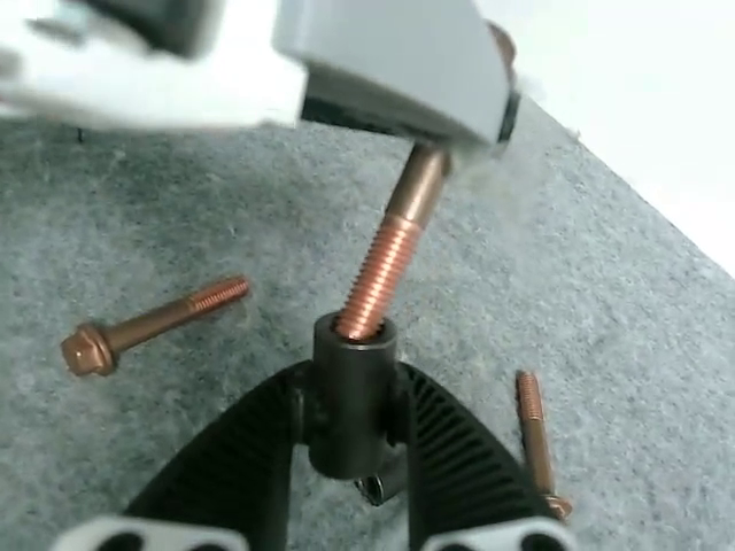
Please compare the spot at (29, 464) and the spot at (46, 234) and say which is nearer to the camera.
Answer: spot at (29, 464)
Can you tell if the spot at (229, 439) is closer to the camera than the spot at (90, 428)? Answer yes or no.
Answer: Yes
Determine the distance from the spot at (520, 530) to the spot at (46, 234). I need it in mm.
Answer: 214
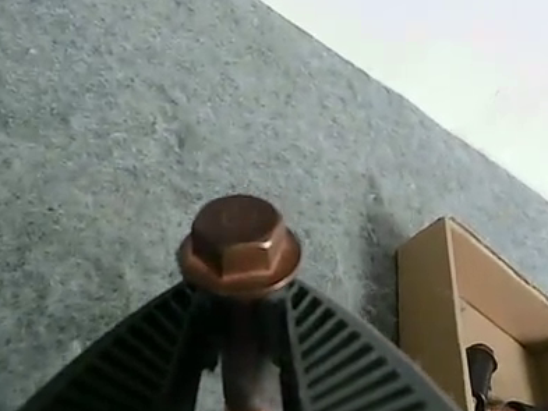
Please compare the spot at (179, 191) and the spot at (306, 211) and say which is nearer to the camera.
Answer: spot at (179, 191)
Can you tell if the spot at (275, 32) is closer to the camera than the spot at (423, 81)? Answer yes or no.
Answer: Yes
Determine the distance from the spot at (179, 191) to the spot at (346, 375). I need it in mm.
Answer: 201
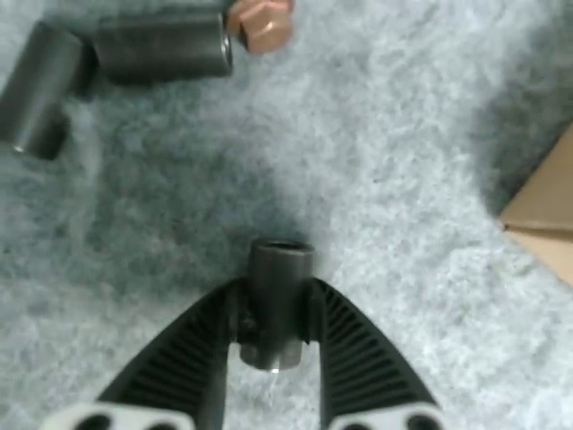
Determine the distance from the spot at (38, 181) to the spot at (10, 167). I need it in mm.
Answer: 9
